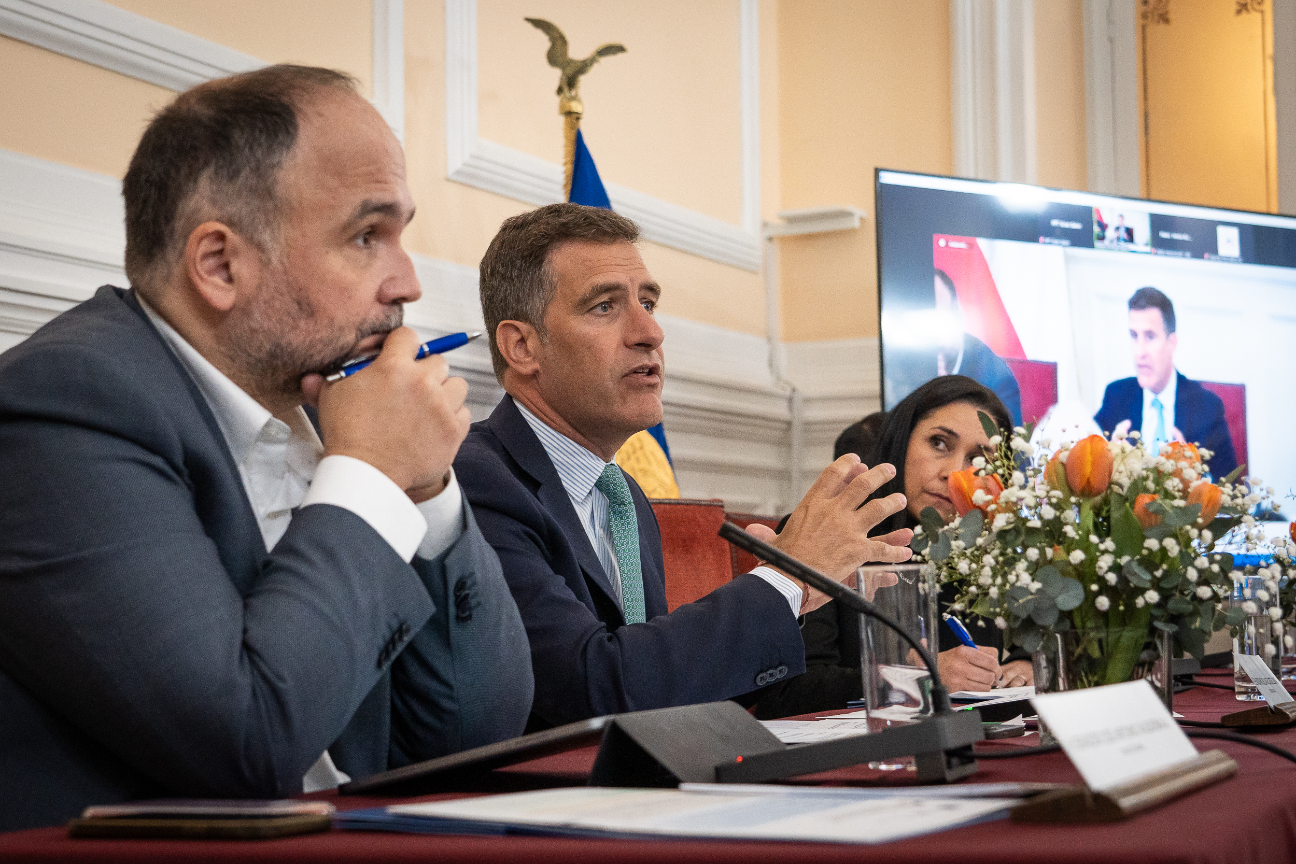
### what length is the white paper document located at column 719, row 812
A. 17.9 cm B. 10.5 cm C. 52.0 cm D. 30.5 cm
D. 30.5 cm

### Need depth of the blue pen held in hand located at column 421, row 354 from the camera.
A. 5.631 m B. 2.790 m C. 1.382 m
C. 1.382 m

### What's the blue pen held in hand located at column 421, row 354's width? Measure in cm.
1.0 cm.

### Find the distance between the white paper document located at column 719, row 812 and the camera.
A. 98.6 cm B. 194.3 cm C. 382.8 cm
A. 98.6 cm

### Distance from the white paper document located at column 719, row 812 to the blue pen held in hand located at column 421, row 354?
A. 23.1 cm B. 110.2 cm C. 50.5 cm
C. 50.5 cm

